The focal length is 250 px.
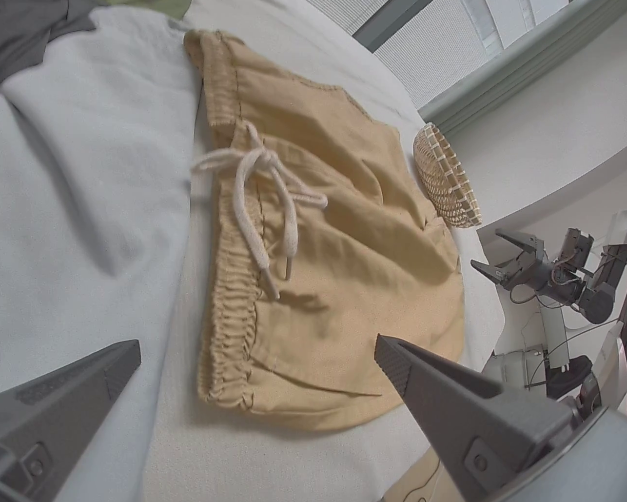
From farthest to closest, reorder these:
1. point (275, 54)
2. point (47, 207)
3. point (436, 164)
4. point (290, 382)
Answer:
point (436, 164) → point (275, 54) → point (290, 382) → point (47, 207)

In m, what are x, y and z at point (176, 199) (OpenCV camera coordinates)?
(-0.081, -0.030, 0.134)

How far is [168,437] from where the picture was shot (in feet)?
0.325

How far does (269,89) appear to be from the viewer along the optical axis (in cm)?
19.2

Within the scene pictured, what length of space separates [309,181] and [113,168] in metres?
0.153

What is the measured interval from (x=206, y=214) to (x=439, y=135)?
70.1cm

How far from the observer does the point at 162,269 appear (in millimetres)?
115

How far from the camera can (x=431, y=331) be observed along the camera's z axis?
1.140 ft

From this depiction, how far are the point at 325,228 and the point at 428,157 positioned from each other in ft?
1.432

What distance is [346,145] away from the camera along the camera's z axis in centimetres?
30.8

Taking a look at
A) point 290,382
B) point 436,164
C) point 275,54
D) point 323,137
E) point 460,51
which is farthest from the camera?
point 460,51

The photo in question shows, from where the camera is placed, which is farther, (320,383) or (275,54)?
(275,54)

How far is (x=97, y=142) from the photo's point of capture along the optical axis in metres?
0.091

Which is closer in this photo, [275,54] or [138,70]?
[138,70]

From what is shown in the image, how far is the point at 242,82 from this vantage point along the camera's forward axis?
179 mm

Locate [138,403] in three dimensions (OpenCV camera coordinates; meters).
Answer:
(-0.069, 0.068, 0.083)

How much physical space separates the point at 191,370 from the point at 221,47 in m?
0.257

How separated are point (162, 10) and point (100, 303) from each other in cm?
30.7

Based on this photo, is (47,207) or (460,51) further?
(460,51)

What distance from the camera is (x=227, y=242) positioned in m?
0.140

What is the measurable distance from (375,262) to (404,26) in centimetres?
151.0

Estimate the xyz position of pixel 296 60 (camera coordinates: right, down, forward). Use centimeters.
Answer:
(-1.5, -31.8, 35.5)

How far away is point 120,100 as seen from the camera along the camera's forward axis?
0.358 feet
